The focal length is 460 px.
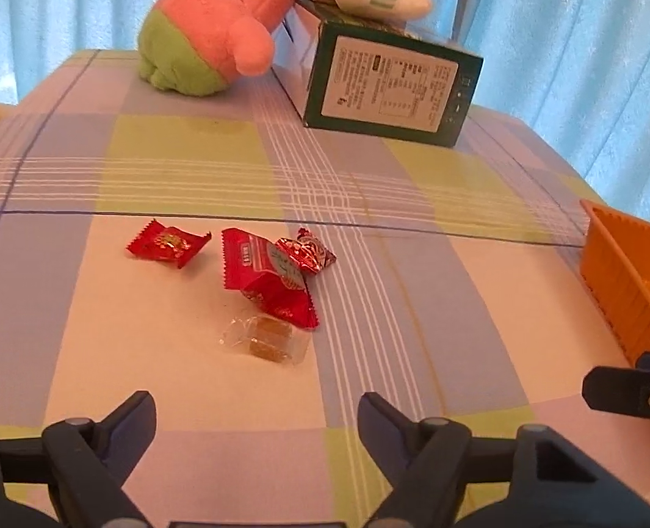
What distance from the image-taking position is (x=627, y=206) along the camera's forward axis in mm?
932

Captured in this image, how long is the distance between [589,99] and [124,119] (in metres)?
0.873

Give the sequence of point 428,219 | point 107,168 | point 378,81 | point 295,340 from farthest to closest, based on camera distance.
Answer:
point 378,81 > point 428,219 > point 107,168 > point 295,340

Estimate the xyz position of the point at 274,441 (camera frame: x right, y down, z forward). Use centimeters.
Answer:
(-2.4, 8.9, 21.8)

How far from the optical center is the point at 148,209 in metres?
0.325

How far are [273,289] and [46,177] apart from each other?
22.7 centimetres

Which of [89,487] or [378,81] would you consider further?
[378,81]

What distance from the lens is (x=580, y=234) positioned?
492 mm

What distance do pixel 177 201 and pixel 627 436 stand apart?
1.309 feet

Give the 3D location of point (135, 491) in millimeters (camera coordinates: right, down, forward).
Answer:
(-84, 104, 177)

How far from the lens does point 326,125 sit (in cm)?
49.9

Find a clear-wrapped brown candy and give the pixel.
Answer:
[265,339]

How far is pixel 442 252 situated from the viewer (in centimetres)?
38.1

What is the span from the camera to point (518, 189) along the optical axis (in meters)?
0.530

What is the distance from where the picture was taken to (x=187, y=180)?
0.365m

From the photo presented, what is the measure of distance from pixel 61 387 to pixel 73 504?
0.174 metres

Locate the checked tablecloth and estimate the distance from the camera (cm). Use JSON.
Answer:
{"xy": [161, 331], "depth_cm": 24.9}

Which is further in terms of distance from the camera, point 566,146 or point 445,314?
point 566,146

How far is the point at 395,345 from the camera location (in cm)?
28.9
